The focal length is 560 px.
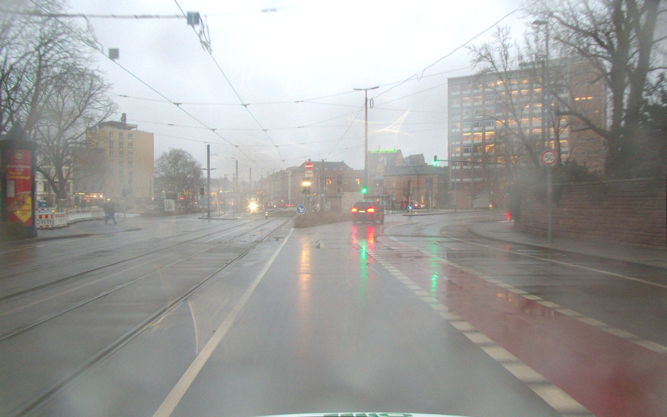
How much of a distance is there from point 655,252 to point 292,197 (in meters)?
23.7

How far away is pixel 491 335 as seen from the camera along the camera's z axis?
6793 millimetres

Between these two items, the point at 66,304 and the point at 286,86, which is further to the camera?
the point at 286,86

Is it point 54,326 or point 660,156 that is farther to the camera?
point 660,156

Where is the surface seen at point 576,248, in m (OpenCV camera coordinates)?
(8.23, 1.42, 19.44)

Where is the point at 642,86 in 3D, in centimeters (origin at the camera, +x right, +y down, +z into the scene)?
(1342, -500, 2483)

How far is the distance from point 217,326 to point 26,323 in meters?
2.59

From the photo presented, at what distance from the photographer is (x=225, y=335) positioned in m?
6.71

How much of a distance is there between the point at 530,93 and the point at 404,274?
18.3 metres

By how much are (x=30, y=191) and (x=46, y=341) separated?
23348 millimetres

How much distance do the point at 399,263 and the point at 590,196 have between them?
505 inches

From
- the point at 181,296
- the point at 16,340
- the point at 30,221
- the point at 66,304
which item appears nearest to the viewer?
the point at 16,340

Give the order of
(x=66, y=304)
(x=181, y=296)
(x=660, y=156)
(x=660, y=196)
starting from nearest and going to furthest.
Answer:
1. (x=66, y=304)
2. (x=181, y=296)
3. (x=660, y=196)
4. (x=660, y=156)

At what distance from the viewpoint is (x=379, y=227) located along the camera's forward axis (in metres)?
37.1

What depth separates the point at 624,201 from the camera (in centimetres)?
2129

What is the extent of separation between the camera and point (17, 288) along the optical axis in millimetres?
10461

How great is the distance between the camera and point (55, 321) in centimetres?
728

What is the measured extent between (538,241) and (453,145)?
5.09m

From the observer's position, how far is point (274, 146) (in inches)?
1614

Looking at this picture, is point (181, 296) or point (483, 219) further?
point (483, 219)

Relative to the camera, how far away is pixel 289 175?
37.2 meters

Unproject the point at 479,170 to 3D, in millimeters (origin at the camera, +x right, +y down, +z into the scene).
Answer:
(5835, -1383, 23295)

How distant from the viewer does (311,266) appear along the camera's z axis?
1454 inches
